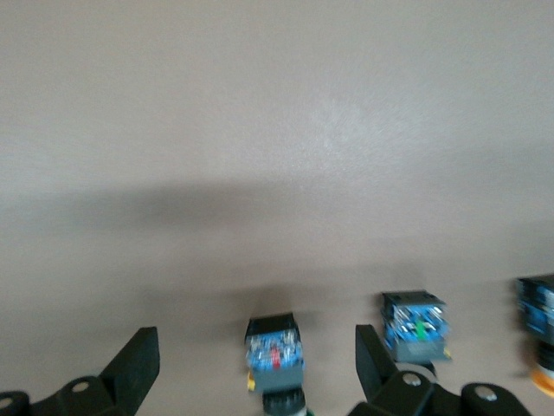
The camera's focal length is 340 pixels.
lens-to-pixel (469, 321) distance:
9.4 in.
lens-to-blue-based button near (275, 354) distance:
8.2 in.
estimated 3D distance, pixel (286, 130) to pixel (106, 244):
5.7 in.
